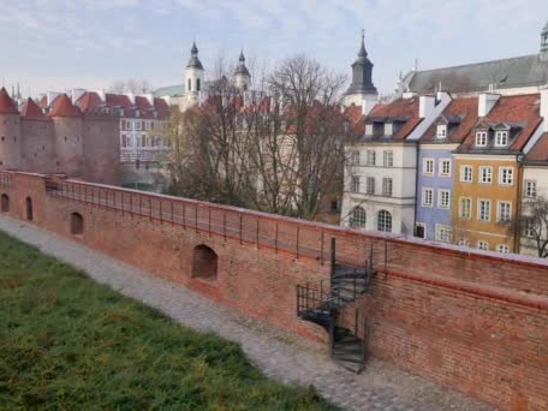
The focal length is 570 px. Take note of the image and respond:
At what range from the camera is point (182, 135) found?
33736 millimetres

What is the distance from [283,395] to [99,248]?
470 inches

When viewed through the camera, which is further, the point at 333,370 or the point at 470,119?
the point at 470,119

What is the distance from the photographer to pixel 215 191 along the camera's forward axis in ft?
70.4

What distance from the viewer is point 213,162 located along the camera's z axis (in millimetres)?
22676

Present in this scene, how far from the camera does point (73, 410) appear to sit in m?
5.97

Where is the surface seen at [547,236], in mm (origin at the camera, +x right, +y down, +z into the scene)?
(9916, 1112, 20876)

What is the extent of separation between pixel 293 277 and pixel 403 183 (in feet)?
60.8

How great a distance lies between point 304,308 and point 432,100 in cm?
2094

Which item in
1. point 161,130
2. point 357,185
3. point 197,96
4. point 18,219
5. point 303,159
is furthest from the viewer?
point 197,96

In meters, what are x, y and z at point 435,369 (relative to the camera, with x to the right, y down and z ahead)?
(2.45, 2.49, 8.67)

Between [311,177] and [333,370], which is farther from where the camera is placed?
[311,177]

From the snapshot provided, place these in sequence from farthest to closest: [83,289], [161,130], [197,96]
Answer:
1. [197,96]
2. [161,130]
3. [83,289]

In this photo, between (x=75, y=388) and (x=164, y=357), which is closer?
(x=75, y=388)

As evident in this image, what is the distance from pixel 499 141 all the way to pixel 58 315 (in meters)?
20.7

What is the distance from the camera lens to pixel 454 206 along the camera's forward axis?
2624cm

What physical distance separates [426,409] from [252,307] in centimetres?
471

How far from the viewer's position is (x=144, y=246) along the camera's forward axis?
1566cm

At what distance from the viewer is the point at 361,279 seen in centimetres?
945

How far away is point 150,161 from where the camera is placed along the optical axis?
51.2 meters

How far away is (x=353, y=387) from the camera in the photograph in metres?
8.78

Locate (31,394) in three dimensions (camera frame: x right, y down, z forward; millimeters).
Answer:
(-2641, 2064, 6117)

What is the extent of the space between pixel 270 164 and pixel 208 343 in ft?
44.7
